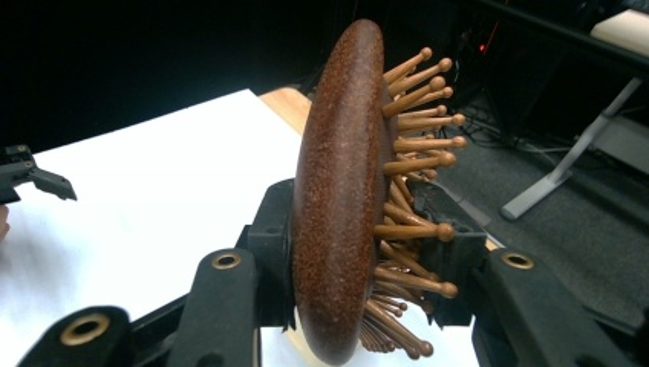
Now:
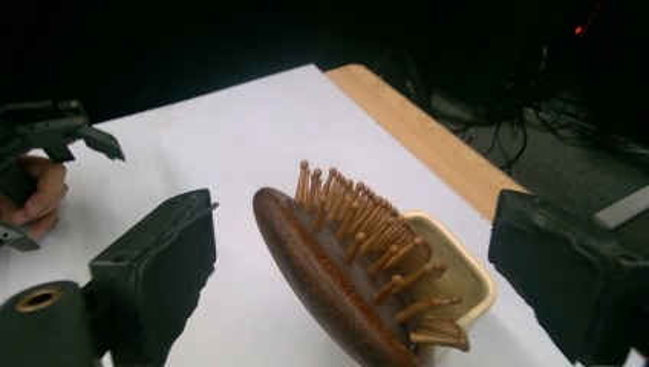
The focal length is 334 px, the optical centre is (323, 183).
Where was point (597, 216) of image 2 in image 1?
[505, 208]
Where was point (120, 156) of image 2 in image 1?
[72, 196]
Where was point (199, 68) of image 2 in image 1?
[131, 86]
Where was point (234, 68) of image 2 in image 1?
[169, 85]
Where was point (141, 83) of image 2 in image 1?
[67, 103]
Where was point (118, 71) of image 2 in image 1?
[40, 92]
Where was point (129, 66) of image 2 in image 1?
[53, 87]
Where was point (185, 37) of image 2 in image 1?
[115, 56]
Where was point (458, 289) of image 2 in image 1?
hidden
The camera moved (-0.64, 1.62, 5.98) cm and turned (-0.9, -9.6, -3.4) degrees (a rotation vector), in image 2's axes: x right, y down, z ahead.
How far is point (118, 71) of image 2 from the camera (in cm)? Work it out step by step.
Same point in image 1: (40, 92)
Lens distortion: small
Without the rotation = (40, 92) rotated by (0.9, 9.6, 3.4) degrees = (129, 84)
Parallax in y = 84 − 71 = 13 px
Pixels from centre = 84 − 183 = -99 px
Depth = (focal length × move down − pixels from centre × move ahead) ÷ parallax = (334 × 1.62 − (-99) × 5.98) ÷ 13 = (541.08 − (-592.02)) ÷ 13 = 1133.1 ÷ 13 = 87.2 cm
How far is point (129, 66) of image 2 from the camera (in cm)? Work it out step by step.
Same point in image 1: (53, 87)
Lens distortion: small
Without the rotation = (53, 87) rotated by (0.9, 9.6, 3.4) degrees = (140, 79)
Parallax in y = 79 − 66 = 13 px
Pixels from centre = 79 − 183 = -104 px
Depth = (focal length × move down − pixels from centre × move ahead) ÷ parallax = (334 × 1.62 − (-104) × 5.98) ÷ 13 = (541.08 − (-621.92)) ÷ 13 = 1163 ÷ 13 = 89.5 cm
